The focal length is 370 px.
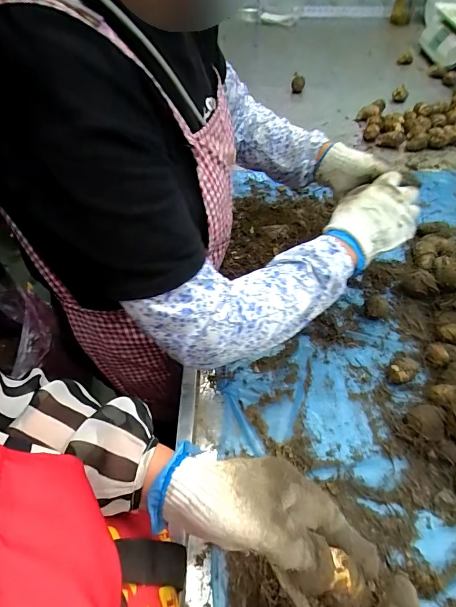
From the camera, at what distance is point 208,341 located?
0.369m

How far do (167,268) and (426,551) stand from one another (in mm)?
406

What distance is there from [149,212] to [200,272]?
7.6 cm

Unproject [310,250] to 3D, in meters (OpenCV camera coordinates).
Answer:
(0.097, -0.062, 0.437)

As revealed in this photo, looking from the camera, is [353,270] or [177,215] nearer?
[177,215]

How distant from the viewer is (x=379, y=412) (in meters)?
0.499

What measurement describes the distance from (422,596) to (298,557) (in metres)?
0.223

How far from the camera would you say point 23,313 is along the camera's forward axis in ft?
3.966

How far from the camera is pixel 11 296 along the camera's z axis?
3.906 ft

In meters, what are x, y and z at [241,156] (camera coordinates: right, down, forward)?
(0.023, -0.260, 0.657)

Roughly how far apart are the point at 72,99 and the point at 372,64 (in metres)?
1.383

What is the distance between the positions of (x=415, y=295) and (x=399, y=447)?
0.879ft

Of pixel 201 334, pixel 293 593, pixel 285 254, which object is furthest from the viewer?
pixel 285 254

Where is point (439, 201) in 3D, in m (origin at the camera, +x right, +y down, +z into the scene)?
(0.444, -0.214, 0.781)

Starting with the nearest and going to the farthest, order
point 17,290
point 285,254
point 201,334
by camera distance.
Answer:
point 201,334 < point 285,254 < point 17,290

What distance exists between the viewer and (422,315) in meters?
0.598

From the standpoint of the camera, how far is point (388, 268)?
0.666m

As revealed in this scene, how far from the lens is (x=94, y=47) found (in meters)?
0.273

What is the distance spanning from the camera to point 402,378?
50.9 cm

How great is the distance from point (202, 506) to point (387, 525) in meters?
0.264

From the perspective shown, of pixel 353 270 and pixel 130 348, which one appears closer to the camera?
pixel 353 270

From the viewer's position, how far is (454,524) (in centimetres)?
41.6

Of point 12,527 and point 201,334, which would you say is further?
point 201,334
